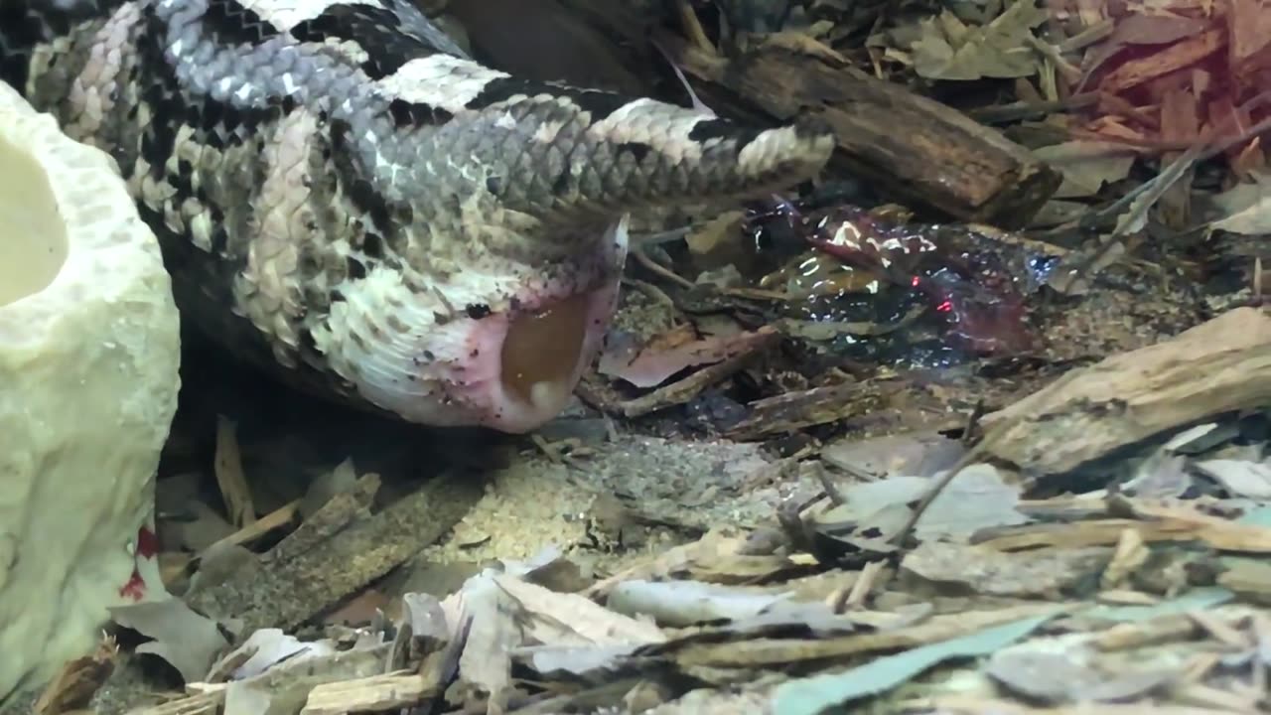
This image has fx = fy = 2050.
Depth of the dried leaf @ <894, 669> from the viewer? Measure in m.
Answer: About 0.440 m
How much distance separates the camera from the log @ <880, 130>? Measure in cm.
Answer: About 77.0 cm
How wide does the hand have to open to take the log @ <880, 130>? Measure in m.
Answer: About 0.036 m
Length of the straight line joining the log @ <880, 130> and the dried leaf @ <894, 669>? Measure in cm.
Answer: About 36.5 cm
